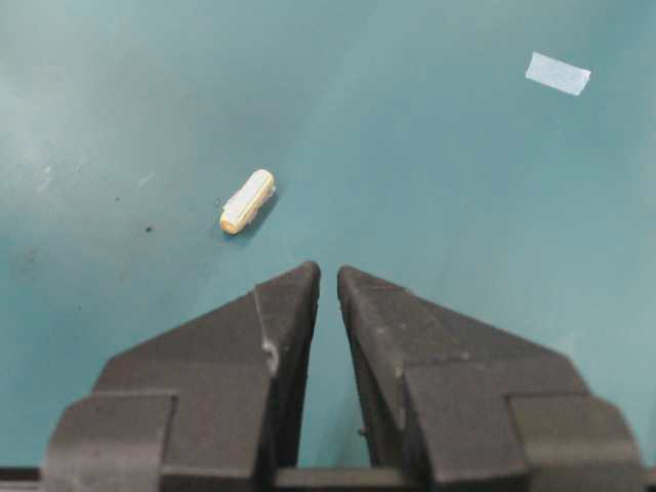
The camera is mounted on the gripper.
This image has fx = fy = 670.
Prompt: What would the small pale-blue flat square measure tip to tip in inches? Roughly is fine. Format: JSON
Response: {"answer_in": 1}

Prompt: what is distance between the small pale-blue flat square at x=559, y=72 and the rod at x=247, y=201
In inches, please. Roughly is fine. Format: JSON
Response: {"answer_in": 7}

Prompt: closer to camera: the small pale-blue flat square or the rod? Format: JSON
Response: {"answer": "rod"}

